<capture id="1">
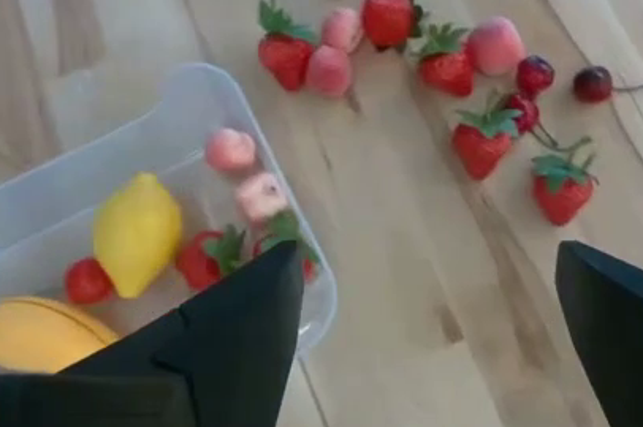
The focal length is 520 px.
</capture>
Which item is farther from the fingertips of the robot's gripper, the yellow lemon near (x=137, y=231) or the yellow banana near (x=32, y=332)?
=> yellow banana
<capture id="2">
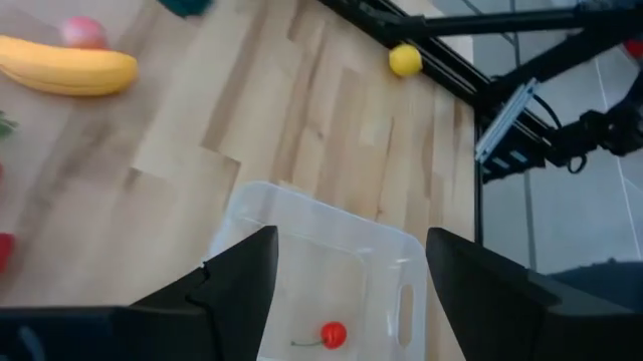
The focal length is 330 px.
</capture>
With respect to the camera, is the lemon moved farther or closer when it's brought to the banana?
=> closer
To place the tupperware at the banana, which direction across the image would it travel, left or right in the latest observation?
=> left
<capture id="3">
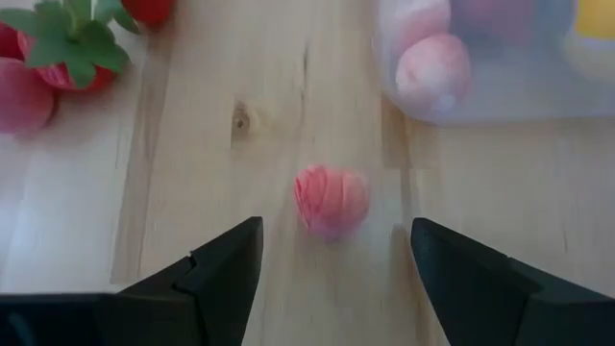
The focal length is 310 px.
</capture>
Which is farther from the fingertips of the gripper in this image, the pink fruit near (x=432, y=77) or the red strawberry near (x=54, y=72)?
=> red strawberry
